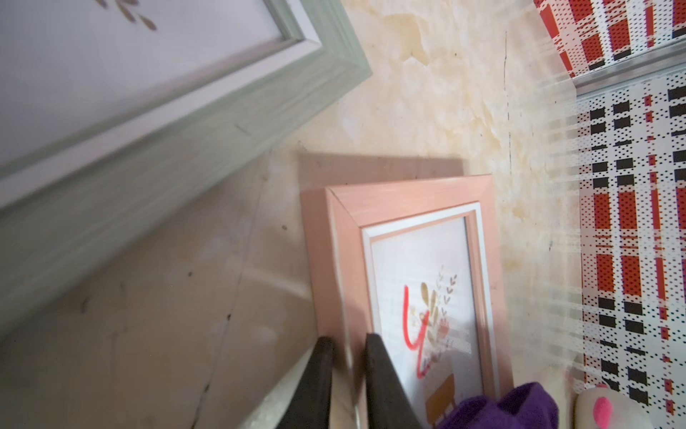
(1) Straight-line distance, gripper fingertips to the limp purple cloth at column 527, row 408? In metres, please. Leave out the unit.
Solution: 0.139
